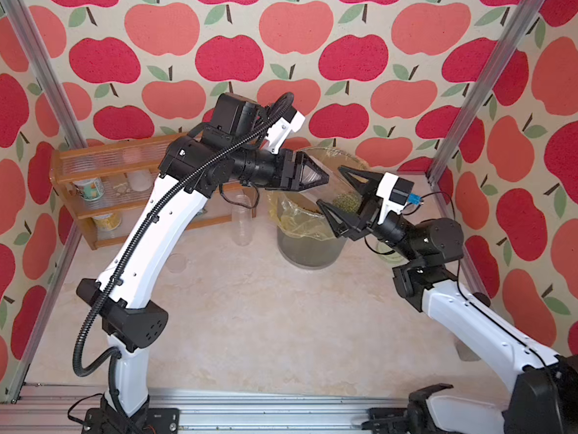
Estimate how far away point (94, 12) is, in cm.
87.7
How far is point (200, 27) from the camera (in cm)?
90.8
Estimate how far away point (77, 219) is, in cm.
91.6
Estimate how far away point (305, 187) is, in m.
0.582
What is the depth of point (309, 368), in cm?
83.2
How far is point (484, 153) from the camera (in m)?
1.016
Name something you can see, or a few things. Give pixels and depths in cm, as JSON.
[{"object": "metal mesh trash bin", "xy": [301, 252], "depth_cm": 100.0}, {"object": "green white cup", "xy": [93, 189], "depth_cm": 92.9}]
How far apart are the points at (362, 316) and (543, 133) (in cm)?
59.0
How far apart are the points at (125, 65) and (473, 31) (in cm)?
91.2
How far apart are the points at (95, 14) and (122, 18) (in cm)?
6.5
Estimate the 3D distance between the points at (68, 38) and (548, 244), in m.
1.237
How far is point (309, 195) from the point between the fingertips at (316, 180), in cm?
3.1
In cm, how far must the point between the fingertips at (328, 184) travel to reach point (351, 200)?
5.9
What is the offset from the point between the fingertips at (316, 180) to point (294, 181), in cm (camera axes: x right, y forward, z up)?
-5.1, -8.0, -0.8
